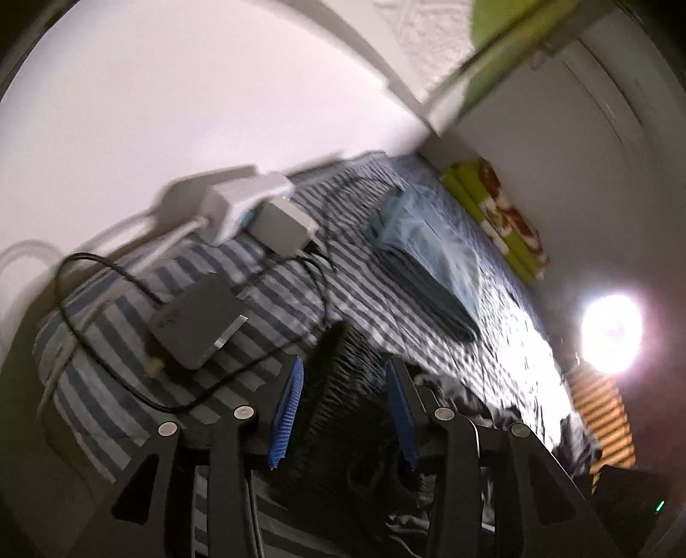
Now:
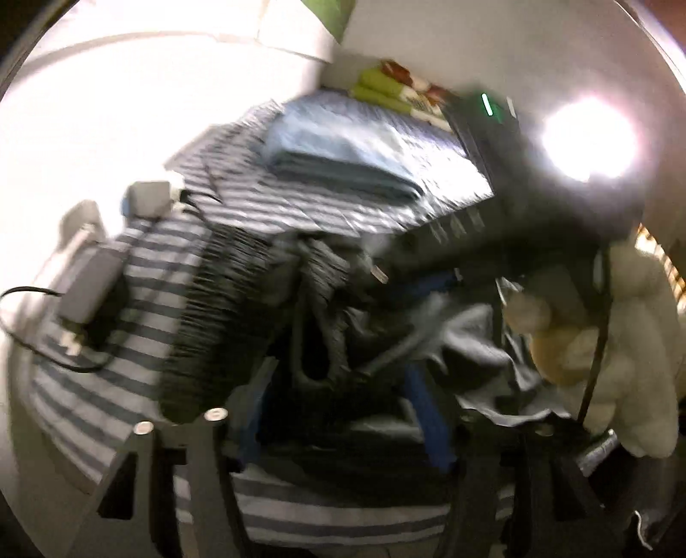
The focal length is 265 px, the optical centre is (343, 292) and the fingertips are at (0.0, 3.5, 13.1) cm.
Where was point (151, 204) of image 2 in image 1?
[274, 235]
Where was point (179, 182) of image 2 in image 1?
[313, 232]
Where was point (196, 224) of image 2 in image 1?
[310, 288]
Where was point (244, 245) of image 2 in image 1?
[368, 359]
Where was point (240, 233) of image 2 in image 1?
[364, 343]
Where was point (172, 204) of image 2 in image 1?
[294, 249]
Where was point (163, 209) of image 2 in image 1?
[284, 249]
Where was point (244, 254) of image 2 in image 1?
[369, 371]
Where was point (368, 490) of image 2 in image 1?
out of view
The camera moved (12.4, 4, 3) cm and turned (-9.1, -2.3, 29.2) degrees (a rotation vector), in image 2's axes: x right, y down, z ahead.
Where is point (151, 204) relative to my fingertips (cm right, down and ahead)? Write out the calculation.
Same point in image 1: (274, 235)
Lens distortion: too large to triangulate
Estimated depth: about 22.5 cm
Right of the camera: about -21.5 cm
Down from the camera: about -9.8 cm
Offset = (right, down, depth) - fingertips = (-21.5, -9.8, 22.5) - (0.0, 3.5, 13.1) = (-21.5, -13.3, 9.4) cm
Between the fingers? no
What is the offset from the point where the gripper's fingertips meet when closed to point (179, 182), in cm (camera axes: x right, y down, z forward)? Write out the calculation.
Same point in image 1: (313, 232)
Lens distortion: too large to triangulate
Estimated depth: about 23.8 cm
Right of the camera: about -18.5 cm
Down from the camera: about -12.5 cm
Offset = (right, down, depth) - fingertips = (-18.5, -12.5, 23.8) - (0.0, 3.5, 13.1) = (-18.5, -16.0, 10.7) cm
Between the fingers? no
